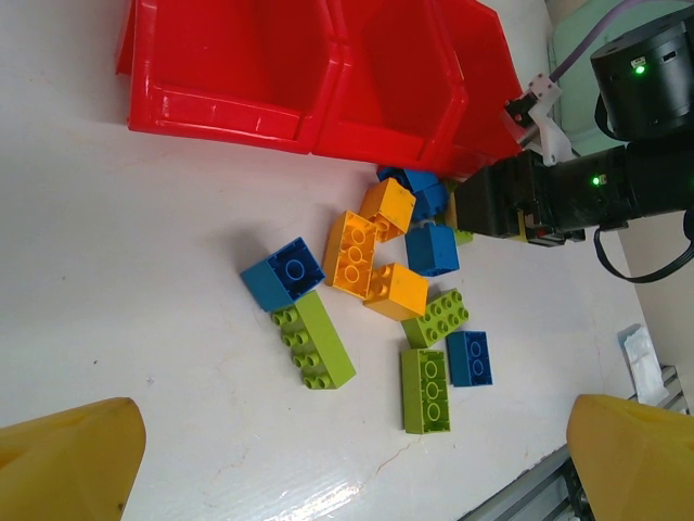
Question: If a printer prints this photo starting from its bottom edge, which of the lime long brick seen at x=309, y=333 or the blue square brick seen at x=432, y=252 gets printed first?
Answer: the lime long brick

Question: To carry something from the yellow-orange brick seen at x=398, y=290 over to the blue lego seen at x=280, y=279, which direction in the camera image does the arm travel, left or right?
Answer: left

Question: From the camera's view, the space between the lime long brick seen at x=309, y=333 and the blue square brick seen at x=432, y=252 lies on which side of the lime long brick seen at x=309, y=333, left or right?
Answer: right

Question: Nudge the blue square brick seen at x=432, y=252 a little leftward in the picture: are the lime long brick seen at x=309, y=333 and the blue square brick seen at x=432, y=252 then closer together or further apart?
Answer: closer together

